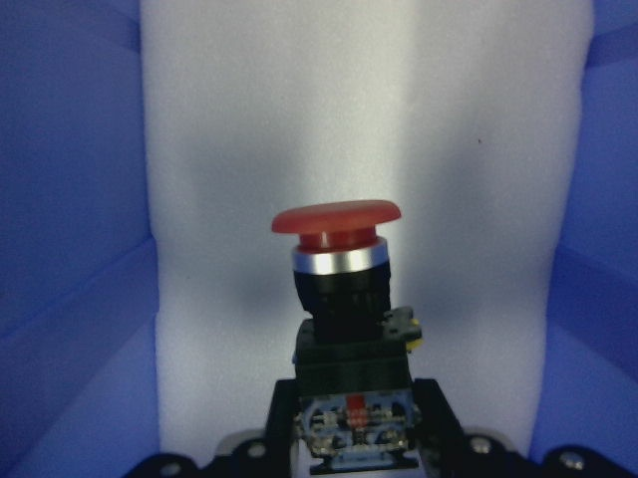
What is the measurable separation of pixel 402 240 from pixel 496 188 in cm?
4.4

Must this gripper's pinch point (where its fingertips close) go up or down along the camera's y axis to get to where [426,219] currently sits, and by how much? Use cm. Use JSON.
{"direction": "up", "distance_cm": 6.6}

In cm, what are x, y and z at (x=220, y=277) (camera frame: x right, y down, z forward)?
(-4.3, 1.6, 19.8)

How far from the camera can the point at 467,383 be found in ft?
0.693

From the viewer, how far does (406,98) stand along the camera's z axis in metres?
0.184

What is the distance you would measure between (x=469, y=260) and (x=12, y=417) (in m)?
0.167

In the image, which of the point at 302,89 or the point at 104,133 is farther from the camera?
the point at 302,89

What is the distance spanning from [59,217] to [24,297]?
2.5cm

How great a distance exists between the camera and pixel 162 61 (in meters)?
0.176

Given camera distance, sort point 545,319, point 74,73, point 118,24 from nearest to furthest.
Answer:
point 74,73
point 118,24
point 545,319

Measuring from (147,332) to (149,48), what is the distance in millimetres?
112

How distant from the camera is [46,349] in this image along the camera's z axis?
12.0 centimetres

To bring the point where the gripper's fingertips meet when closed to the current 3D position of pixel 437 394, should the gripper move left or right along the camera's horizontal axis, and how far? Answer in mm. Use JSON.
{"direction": "right", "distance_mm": 24}

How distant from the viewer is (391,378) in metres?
0.133

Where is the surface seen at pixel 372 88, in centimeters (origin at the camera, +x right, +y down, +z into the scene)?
(2.0, -6.0, 18.3)

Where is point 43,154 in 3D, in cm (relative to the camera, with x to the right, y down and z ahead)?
(-7.1, -2.2, 11.9)

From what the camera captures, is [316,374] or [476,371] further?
[476,371]

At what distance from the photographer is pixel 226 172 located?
188 mm

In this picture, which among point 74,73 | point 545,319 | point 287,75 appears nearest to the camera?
point 74,73

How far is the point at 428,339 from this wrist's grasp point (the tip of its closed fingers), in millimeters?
60

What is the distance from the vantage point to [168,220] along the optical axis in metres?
0.191

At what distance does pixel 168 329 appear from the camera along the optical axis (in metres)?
0.201

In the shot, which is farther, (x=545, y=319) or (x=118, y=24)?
(x=545, y=319)

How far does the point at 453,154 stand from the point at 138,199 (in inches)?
4.97

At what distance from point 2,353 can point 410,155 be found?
0.150 meters

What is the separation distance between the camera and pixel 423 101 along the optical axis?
0.604 feet

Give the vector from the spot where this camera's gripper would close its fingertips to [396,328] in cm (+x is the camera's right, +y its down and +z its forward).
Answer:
(1.1, -3.1, -1.9)
